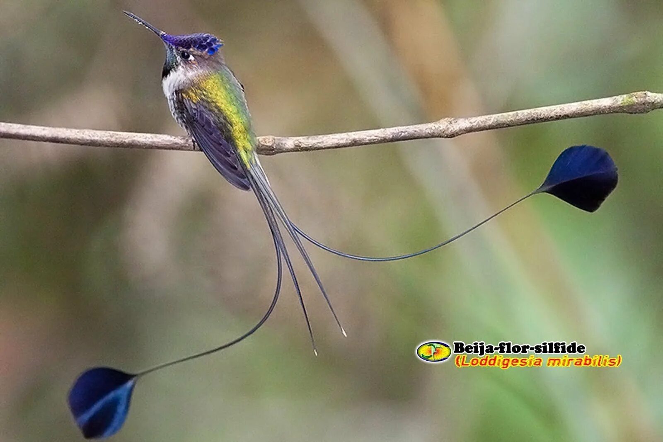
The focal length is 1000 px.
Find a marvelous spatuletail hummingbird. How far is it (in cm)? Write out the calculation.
Pixel: (239, 163)
Edges: (72, 386), (601, 151)
Size in pixels = sqrt((601 - 72)**2 + (386 - 151)**2) = 579 px
Actual size ~ 19.0 cm
Depth = focal length * actual size / size in pixels = 1000 * 19.0 / 579 = 32.8 cm
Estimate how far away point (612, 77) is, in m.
0.38
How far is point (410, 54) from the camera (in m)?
0.39
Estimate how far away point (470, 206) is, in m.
0.38
